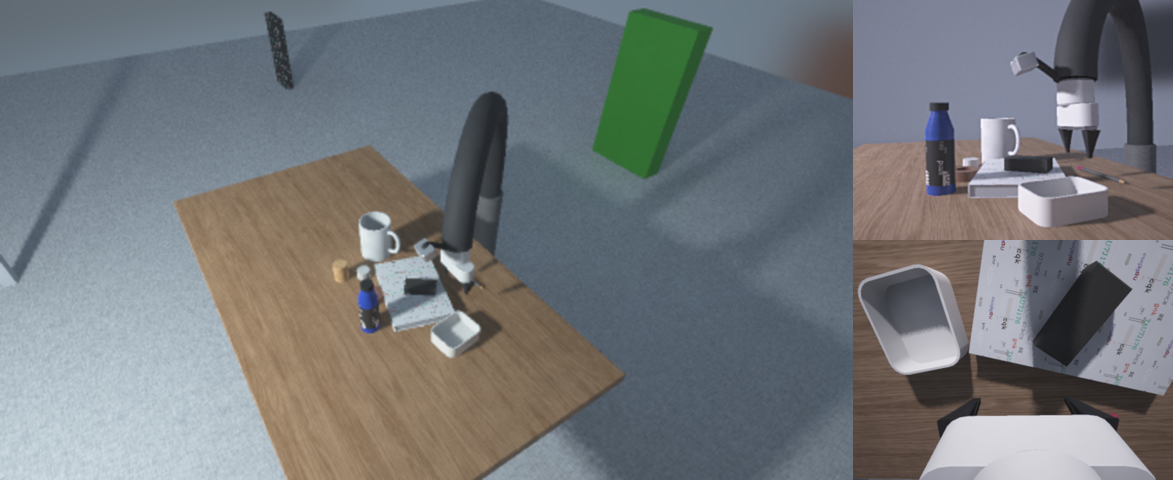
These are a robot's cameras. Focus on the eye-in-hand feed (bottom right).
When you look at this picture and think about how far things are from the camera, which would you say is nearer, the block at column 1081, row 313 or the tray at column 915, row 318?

The block

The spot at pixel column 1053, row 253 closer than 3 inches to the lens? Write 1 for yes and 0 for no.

0

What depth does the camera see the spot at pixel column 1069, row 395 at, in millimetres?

About 214 millimetres

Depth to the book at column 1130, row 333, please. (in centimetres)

About 16.7 centimetres

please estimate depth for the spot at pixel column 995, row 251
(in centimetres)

About 14.6 centimetres

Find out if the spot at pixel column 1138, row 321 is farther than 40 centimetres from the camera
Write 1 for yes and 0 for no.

0

